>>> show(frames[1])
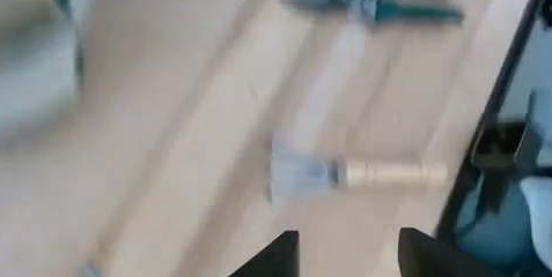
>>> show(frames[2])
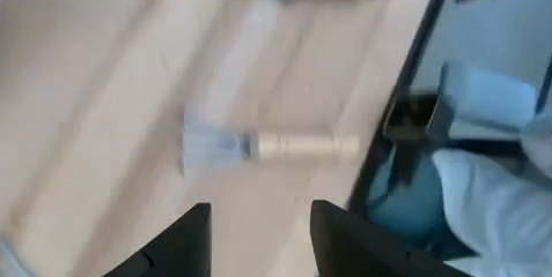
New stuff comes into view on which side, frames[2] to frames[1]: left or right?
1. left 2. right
1
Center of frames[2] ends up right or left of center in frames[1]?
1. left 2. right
2
